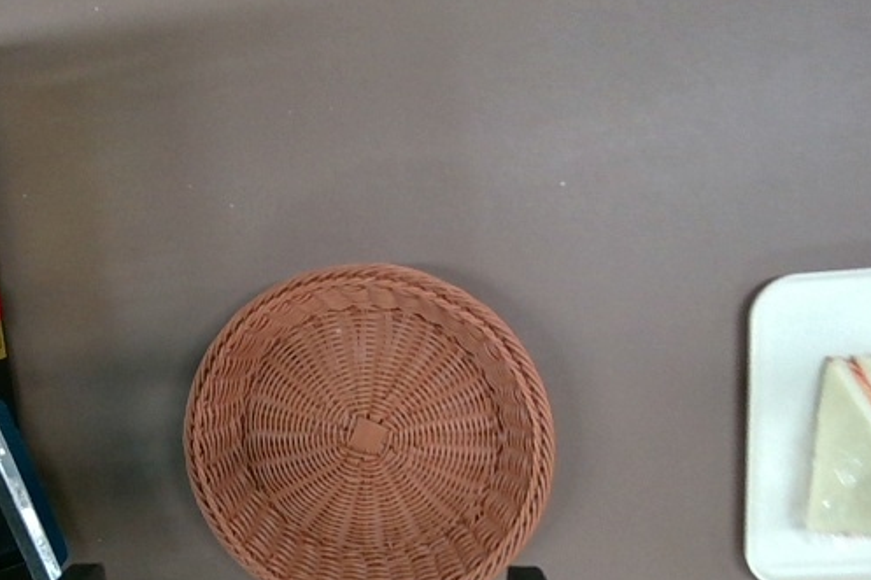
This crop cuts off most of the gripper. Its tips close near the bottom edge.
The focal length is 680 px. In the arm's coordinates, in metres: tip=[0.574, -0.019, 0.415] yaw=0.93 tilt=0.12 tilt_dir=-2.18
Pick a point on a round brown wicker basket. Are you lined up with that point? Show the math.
Round brown wicker basket: pixel (370, 449)
Where the gripper would land: (402, 339)
Offset right in the picture ~ -0.027 m
Offset up in the picture ~ -0.094 m
Picture right, in the arm's axes = (cos(yaw), sin(yaw)) = (cos(0.93), sin(0.93)) = (0.598, 0.802)
Picture up, in the arm's axes = (-sin(yaw), cos(yaw)) = (-0.802, 0.598)
Move = offset right * picture right + offset up * picture up = -0.027 * (0.598, 0.802) + (-0.094) * (-0.802, 0.598) = (0.059, -0.078) m
Target = tip + move = (0.574, -0.019) + (0.059, -0.078) = (0.633, -0.097) m
Distance to move = sqrt(0.059**2 + (-0.078)**2) = 0.098 m
Lined up (within 0.02 m)? 0.098 >= 0.02, so no
